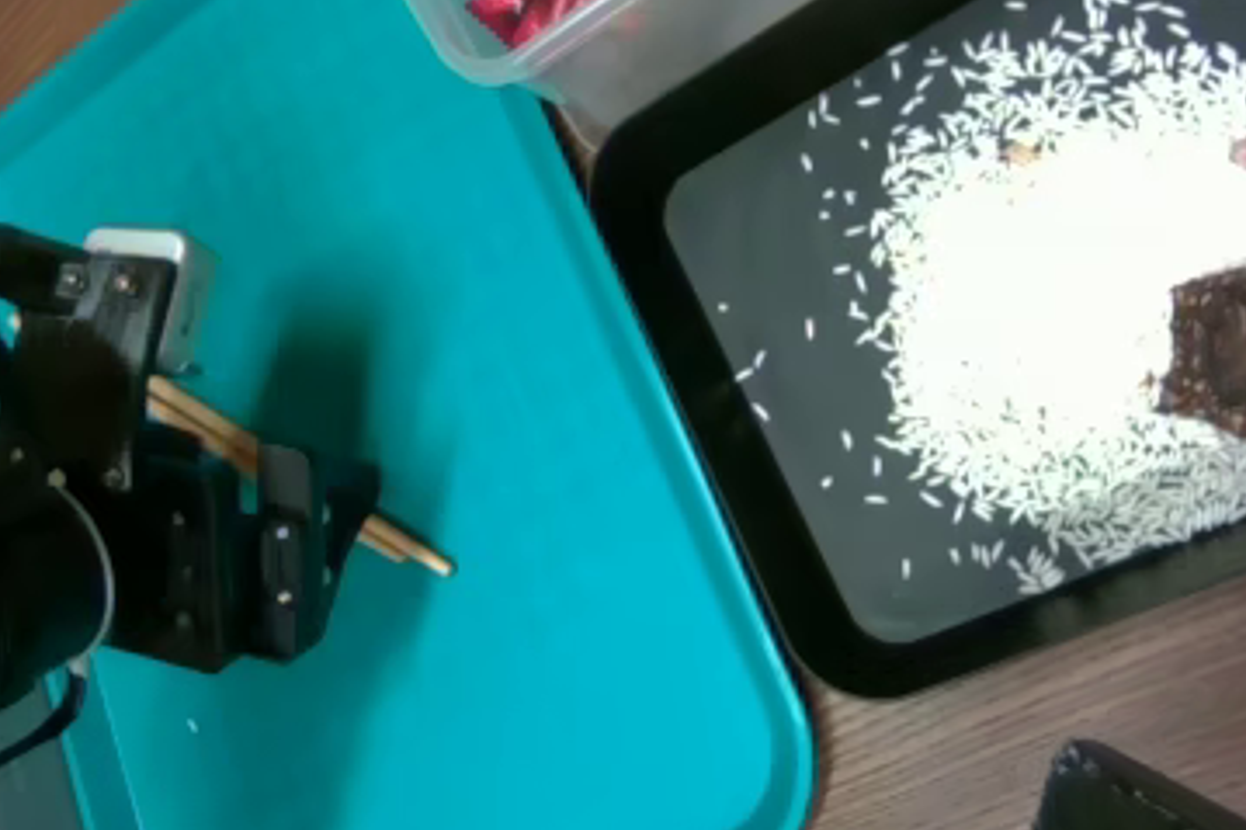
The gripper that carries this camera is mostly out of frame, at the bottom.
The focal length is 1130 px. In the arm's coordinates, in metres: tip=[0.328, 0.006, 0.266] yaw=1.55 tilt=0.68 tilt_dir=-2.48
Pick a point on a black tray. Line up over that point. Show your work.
Black tray: pixel (872, 644)
Spot straight below the gripper: (908, 571)
Gap right in the picture ≈ -0.011 m
Gap up in the picture ≈ -0.021 m
Picture right, in the arm's axes = (cos(yaw), sin(yaw)) = (cos(1.55), sin(1.55)) = (0.021, 1.000)
Picture up, in the arm's axes = (-sin(yaw), cos(yaw)) = (-1.000, 0.021)
Move = gap right × picture right + gap up × picture up = -0.011 × (0.021, 1.000) + (-0.021) × (-1.000, 0.021) = (0.021, -0.011) m
New position = tip + move = (0.328, 0.006) + (0.021, -0.011) = (0.349, -0.005) m
Length of the move = √(0.021² + (-0.011)²) = 0.024 m
Lined up before the move (within 0.02 m)? 0.024 ≥ 0.02, so no
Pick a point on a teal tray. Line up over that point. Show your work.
Teal tray: pixel (397, 810)
Spot straight below the gripper: (908, 571)
Gap right in the picture ≈ -0.180 m
Gap up in the picture ≈ -0.095 m
Picture right, in the arm's axes = (cos(yaw), sin(yaw)) = (cos(1.55), sin(1.55)) = (0.021, 1.000)
Picture up, in the arm's axes = (-sin(yaw), cos(yaw)) = (-1.000, 0.021)
Move = gap right × picture right + gap up × picture up = -0.180 × (0.021, 1.000) + (-0.095) × (-1.000, 0.021) = (0.091, -0.182) m
New position = tip + move = (0.328, 0.006) + (0.091, -0.182) = (0.419, -0.176) m
Length of the move = √(0.091² + (-0.182)²) = 0.203 m
Lined up before the move (within 0.02 m)? 0.203 ≥ 0.02, so no
